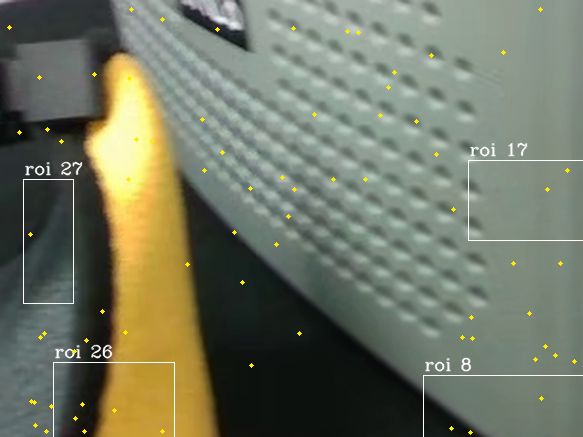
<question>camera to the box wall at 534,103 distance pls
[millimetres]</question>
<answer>It's roughly 233 mm from the lens.</answer>
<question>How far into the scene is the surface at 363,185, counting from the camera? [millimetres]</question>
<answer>About 304 mm.</answer>
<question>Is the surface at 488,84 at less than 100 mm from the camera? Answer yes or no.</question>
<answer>no</answer>
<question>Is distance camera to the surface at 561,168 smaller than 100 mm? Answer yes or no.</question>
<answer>no</answer>
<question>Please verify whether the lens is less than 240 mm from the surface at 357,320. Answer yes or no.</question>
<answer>no</answer>
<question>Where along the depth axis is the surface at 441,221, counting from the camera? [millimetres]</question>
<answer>The surface at 441,221 sits about 278 mm away.</answer>
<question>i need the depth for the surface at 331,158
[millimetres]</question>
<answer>The surface at 331,158 sits about 315 mm away.</answer>
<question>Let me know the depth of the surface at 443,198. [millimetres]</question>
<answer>273 mm, roughly.</answer>
